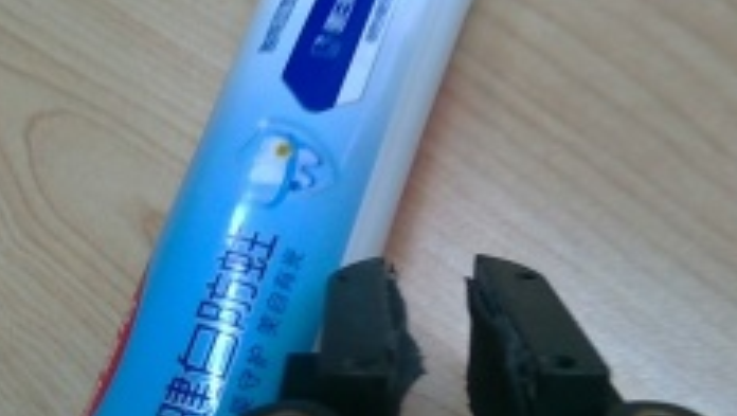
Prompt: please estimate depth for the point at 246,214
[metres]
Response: Roughly 0.114m.

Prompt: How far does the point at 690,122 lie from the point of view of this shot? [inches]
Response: Roughly 5.8in.

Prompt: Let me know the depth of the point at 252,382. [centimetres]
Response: Roughly 10.6cm.

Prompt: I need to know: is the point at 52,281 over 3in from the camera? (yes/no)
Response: Yes.

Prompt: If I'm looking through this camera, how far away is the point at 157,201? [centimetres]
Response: Roughly 15.5cm.

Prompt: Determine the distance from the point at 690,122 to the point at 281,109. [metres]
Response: Roughly 0.086m.

